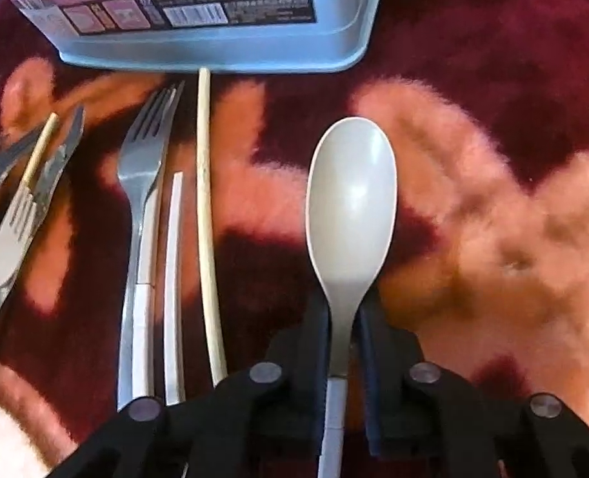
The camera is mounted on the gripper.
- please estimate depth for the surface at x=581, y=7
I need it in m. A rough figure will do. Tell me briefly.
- The surface at x=581, y=7 sits about 0.14 m away.
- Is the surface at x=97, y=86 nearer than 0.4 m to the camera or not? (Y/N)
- Y
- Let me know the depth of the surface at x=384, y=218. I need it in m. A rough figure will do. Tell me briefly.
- I'd say 0.11 m.
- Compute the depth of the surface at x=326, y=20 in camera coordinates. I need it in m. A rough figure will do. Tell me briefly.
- Somewhere near 0.13 m.
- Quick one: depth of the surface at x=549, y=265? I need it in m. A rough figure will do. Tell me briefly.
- Estimated at 0.11 m.
